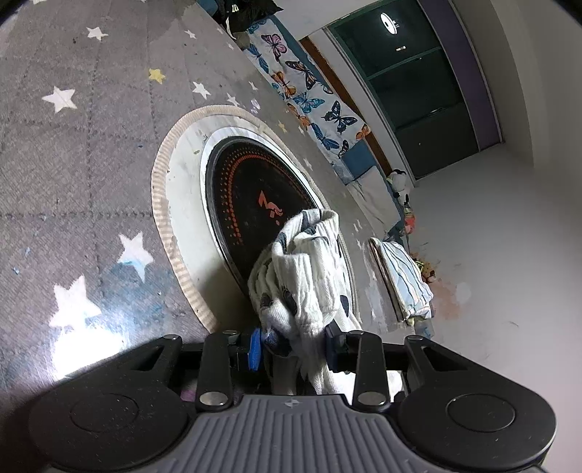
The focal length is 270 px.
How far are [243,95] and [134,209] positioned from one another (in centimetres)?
26.8

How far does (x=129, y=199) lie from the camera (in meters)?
0.123

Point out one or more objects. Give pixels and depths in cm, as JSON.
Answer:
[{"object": "grey star-patterned desk", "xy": [73, 182], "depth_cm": 9.4}]

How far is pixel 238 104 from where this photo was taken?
0.948ft

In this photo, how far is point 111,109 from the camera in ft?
0.405

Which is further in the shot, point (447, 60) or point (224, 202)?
point (447, 60)

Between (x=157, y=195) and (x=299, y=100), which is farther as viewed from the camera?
(x=299, y=100)

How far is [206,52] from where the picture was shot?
0.889 ft

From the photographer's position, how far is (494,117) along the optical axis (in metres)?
2.179

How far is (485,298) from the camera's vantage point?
165.8cm

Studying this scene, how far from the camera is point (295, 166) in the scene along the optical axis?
37.4 cm

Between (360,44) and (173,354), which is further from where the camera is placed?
(360,44)

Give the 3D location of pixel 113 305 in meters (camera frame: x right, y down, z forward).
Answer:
(-0.077, 0.021, 0.096)

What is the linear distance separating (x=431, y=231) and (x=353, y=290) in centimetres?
233.5

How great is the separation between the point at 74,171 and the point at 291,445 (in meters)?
0.142

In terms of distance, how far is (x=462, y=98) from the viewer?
2.130 metres

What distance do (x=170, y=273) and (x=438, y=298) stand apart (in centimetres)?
217.2

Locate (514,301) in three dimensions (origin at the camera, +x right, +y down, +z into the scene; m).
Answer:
(1.594, 0.327, 1.479)
